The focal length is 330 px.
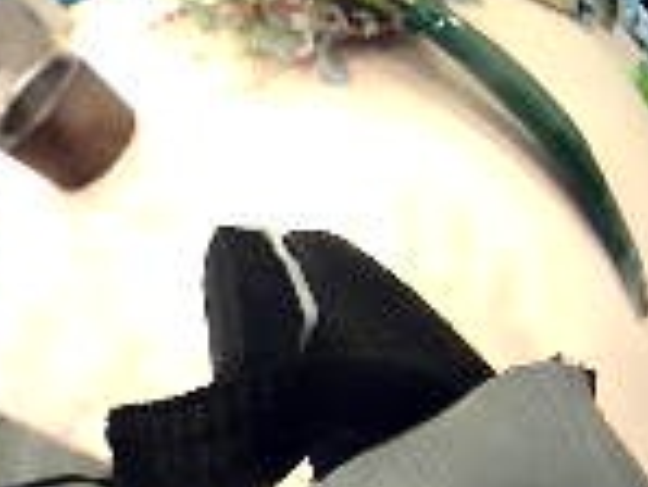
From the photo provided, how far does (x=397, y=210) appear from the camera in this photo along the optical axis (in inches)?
10.34

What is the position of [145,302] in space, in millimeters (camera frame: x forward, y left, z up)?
(249, 143, -42)

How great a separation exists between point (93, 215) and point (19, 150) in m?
0.097

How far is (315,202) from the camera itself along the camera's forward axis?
0.269 metres

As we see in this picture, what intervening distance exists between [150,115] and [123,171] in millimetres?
71

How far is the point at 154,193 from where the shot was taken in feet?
0.953

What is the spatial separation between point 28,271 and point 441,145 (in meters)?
0.418

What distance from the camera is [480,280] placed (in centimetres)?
24.0

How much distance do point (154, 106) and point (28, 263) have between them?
0.224m

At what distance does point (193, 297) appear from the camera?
247mm

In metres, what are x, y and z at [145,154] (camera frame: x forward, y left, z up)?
(0.311, 0.163, 0.098)

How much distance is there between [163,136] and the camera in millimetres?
317

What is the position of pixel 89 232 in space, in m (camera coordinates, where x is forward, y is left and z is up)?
(0.285, 0.222, 0.026)

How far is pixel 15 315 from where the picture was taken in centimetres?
26.0

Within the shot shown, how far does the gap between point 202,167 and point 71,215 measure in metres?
0.154

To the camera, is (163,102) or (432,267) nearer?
(432,267)

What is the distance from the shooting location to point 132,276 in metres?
0.260

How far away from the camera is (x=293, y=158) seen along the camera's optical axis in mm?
286
